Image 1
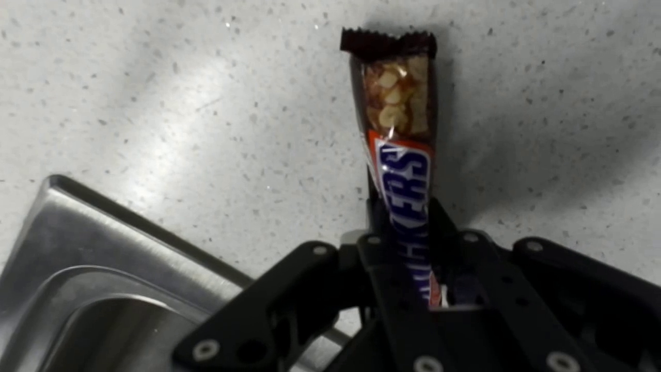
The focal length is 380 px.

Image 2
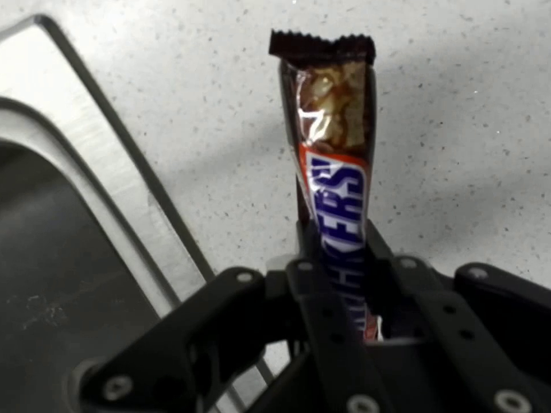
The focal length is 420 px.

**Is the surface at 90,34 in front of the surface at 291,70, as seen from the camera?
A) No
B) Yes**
A

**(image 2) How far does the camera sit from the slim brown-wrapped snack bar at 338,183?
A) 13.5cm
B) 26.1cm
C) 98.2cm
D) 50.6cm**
A

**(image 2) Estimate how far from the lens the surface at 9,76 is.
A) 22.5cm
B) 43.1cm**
A

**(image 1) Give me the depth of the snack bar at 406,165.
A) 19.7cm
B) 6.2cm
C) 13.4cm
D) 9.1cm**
C

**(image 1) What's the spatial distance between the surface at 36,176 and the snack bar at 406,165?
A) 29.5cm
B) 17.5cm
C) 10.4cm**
B

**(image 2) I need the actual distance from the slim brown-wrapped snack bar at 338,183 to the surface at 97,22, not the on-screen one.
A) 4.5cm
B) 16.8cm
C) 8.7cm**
B

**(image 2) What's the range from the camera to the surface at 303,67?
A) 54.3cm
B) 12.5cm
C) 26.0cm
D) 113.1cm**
B

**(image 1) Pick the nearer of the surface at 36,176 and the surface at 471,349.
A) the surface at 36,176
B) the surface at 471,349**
B

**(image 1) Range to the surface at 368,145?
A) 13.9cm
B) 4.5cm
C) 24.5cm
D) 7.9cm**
A

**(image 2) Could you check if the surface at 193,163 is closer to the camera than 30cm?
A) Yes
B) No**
A

